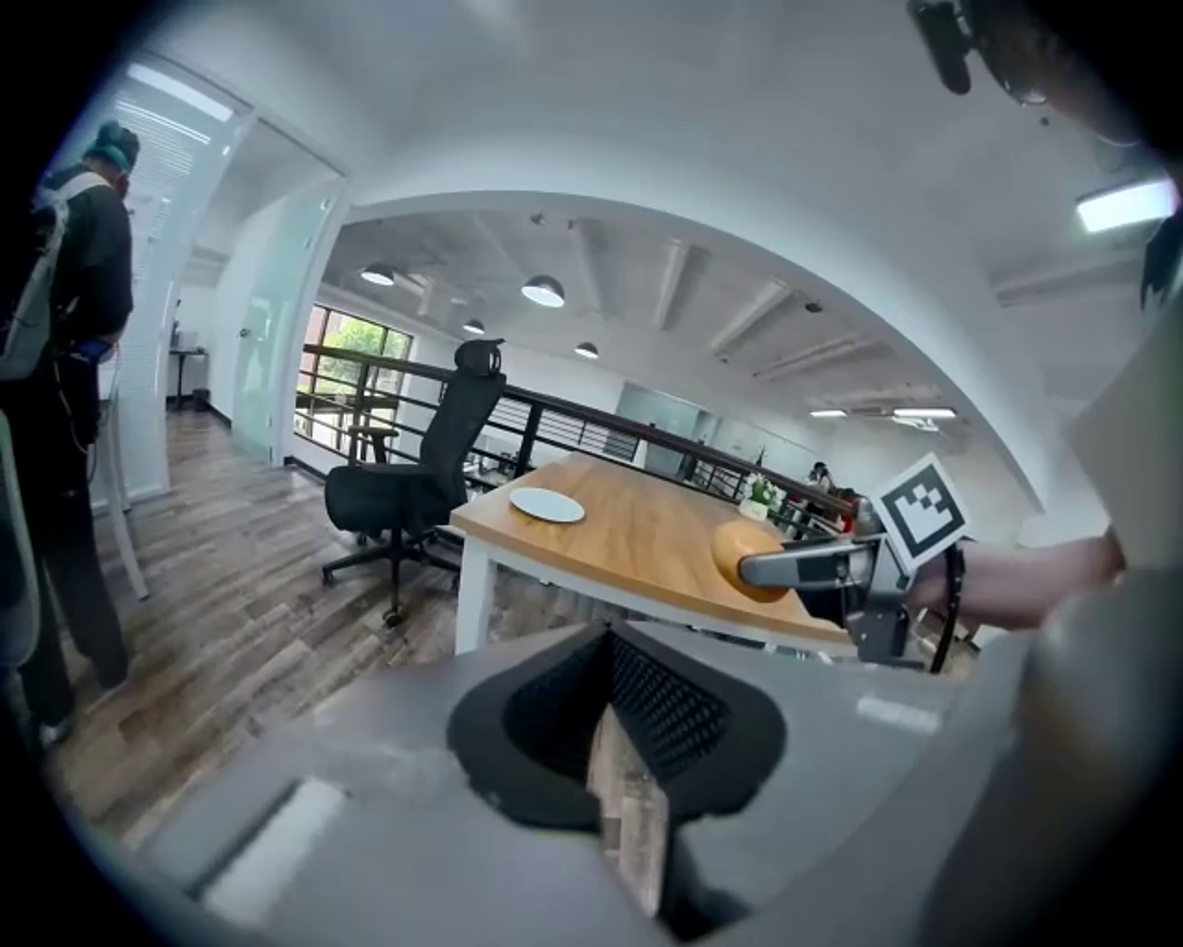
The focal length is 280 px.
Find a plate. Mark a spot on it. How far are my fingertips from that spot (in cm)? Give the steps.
Where the fingertips would meet: at (615, 605), depth ≈ 11.0 cm
Plate: at (546, 502), depth ≈ 57.9 cm
Ahead = object depth − fingertip depth = 57.9 − 11.0 = 46.9 cm
Right of the fingertips ≈ -11.4 cm
Down from the fingertips ≈ -0.1 cm
Straight-line distance = √(ahead² + right² + down²) = √(46.9² + (-11.4)² + (-0.1)²) = 48.3 cm
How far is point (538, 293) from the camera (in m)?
2.795
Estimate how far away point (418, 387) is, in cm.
586.4
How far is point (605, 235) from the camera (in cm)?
329.5
